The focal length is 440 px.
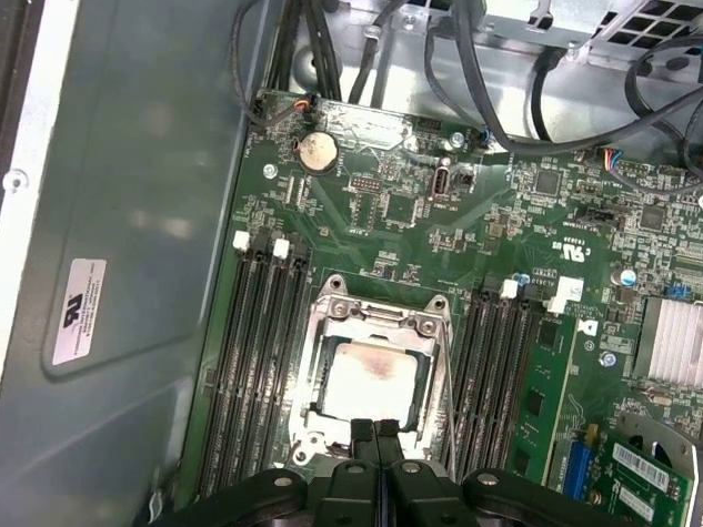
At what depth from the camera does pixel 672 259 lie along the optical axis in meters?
0.23

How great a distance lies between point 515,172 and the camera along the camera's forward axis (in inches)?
9.23

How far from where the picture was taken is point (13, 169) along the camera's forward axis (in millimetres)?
87

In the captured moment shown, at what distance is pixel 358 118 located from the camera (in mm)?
236

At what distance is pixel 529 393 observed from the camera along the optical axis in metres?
0.22

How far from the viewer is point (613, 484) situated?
7.77 inches

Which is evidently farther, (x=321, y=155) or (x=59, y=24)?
(x=321, y=155)

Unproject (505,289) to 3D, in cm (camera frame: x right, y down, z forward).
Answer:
(7.5, 1.2, 21.4)

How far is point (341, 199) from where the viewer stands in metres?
0.23

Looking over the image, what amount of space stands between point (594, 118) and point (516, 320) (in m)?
0.12

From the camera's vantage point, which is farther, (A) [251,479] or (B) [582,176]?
(B) [582,176]

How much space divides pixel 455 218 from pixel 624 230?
90 millimetres

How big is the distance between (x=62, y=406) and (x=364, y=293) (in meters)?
0.14

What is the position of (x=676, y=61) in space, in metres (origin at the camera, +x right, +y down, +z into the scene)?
(0.180, -0.112, 0.244)

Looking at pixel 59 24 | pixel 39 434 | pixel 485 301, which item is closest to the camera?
pixel 59 24

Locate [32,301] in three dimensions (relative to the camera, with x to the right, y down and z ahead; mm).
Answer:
(-78, 9, 106)

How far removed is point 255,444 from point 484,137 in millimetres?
196

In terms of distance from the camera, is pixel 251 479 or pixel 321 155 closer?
pixel 251 479

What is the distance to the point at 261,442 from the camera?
0.758ft

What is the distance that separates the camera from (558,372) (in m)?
0.20

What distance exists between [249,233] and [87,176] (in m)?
0.10

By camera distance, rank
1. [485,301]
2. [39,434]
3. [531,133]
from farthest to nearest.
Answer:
[531,133] > [485,301] > [39,434]

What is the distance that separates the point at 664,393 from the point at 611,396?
2.8 cm
